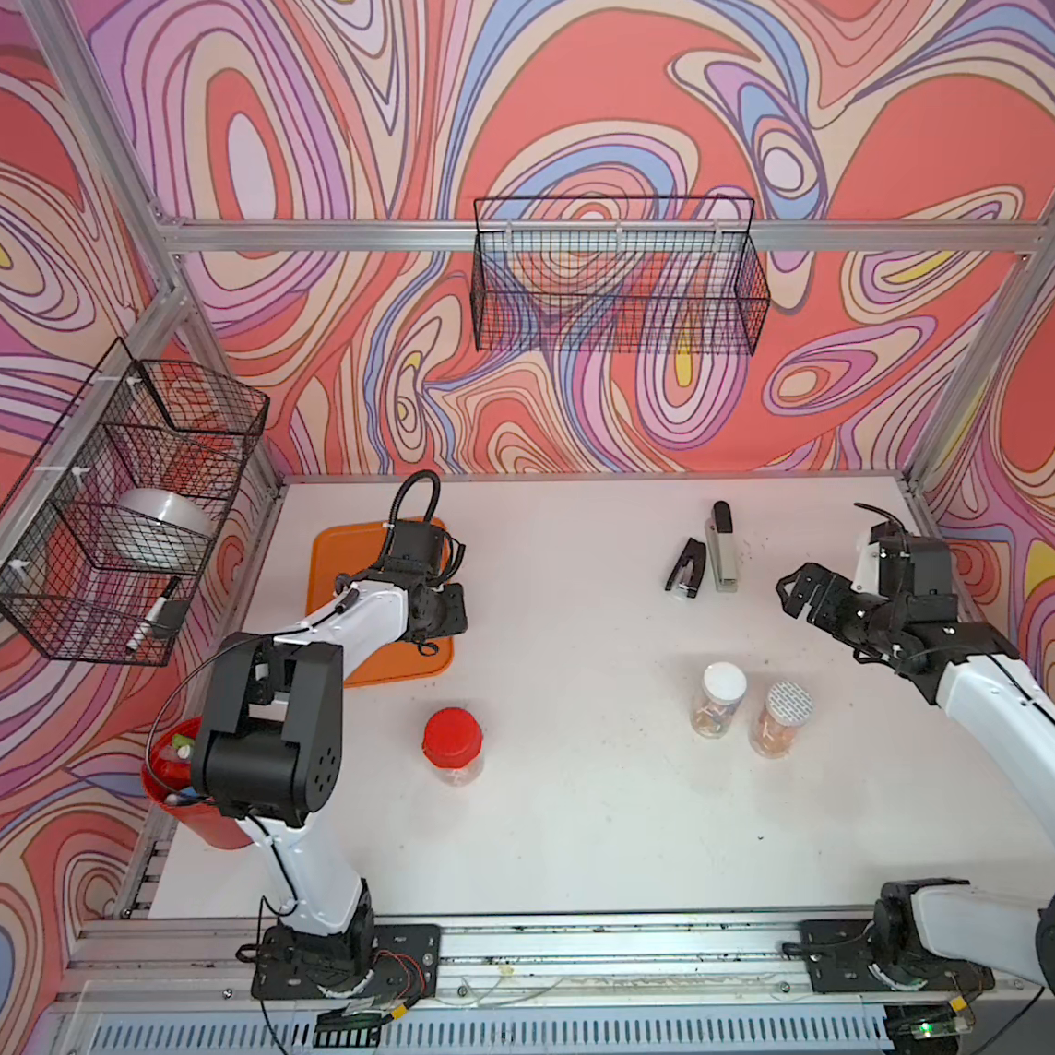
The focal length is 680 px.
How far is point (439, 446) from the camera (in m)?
1.21
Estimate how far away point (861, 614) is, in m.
0.73
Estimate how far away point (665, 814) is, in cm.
86.0
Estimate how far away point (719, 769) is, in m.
0.90
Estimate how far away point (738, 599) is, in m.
1.07
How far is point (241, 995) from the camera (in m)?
0.73
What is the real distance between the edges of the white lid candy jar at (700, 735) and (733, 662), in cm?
12.2
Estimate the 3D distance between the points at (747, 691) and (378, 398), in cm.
75.0
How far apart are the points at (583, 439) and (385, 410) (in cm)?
34.8
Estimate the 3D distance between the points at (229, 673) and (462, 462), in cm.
77.3
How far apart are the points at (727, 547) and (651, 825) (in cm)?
44.7
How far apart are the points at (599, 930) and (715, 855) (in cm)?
16.4
